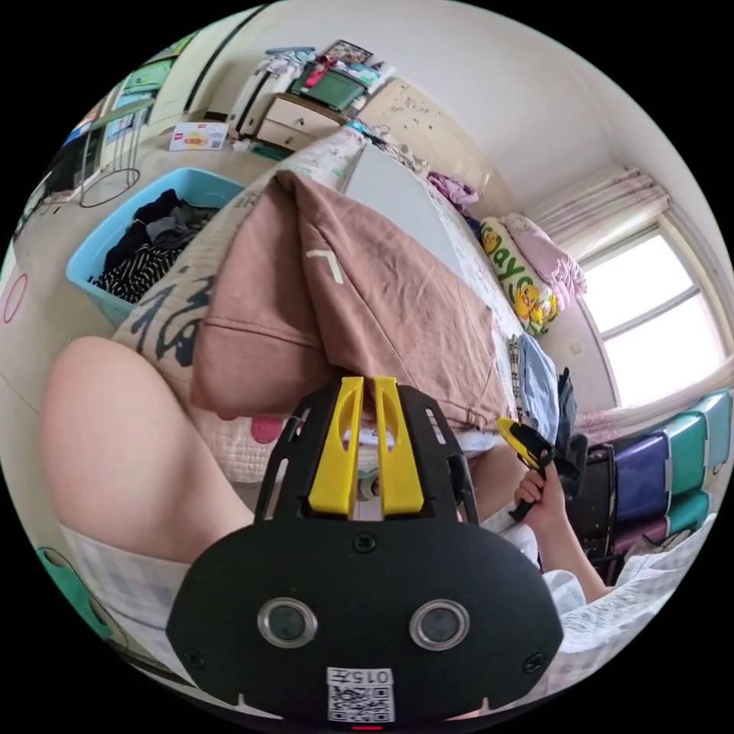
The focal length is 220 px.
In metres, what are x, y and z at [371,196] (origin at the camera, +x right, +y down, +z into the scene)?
(0.006, -0.448, 0.431)

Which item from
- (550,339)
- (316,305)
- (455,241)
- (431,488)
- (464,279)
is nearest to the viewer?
(431,488)

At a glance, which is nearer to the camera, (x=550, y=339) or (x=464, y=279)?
(x=464, y=279)

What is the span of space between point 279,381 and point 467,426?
0.295m

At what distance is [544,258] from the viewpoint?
101.2 centimetres

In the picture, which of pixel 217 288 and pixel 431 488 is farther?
pixel 217 288

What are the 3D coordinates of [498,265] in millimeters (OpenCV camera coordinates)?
(963, -803, 1301)

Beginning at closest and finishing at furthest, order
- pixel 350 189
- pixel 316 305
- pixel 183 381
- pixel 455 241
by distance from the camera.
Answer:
pixel 183 381
pixel 316 305
pixel 350 189
pixel 455 241

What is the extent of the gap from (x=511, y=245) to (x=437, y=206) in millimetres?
686

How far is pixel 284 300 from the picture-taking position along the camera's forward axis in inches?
7.20

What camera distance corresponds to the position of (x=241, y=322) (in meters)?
0.146

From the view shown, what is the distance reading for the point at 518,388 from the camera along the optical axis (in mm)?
646

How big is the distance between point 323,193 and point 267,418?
328 millimetres

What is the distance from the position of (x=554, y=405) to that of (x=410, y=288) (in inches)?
32.34

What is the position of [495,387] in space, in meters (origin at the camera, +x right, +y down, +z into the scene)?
(0.262, 0.027, 0.401)

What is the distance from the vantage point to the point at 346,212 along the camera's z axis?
0.273 metres

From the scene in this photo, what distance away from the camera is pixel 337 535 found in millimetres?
48

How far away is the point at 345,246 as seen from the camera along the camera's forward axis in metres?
0.240

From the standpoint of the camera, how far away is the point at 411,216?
54.5 centimetres

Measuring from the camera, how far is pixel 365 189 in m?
0.429

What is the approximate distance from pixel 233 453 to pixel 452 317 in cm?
36.4

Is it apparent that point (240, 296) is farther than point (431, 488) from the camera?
Yes

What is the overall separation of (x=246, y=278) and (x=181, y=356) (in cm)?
8.8
